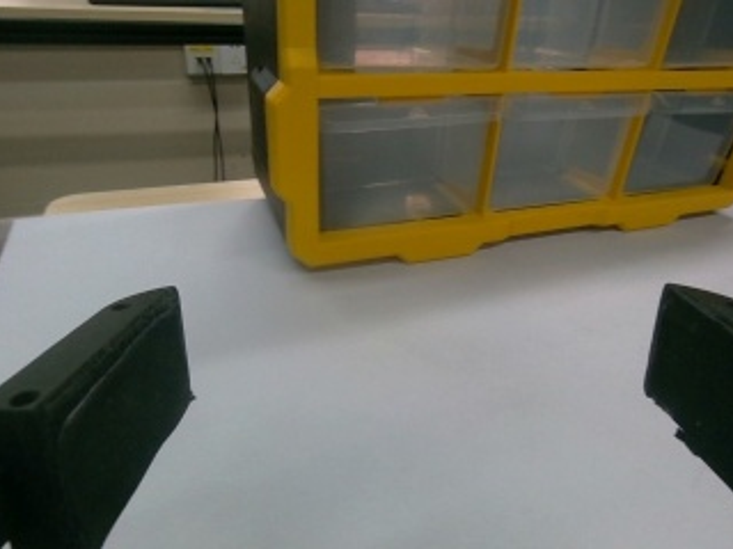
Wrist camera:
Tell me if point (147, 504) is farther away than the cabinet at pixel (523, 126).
No
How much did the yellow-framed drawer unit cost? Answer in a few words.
Can't tell from the photo.
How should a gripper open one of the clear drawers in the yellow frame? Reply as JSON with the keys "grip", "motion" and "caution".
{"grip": "hold the drawer gently by its front edge or handle", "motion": "pull it slowly straight out", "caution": "don't squeeze hard or pull it all the way out"}
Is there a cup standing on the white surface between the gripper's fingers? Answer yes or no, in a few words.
No, there's no cup there.
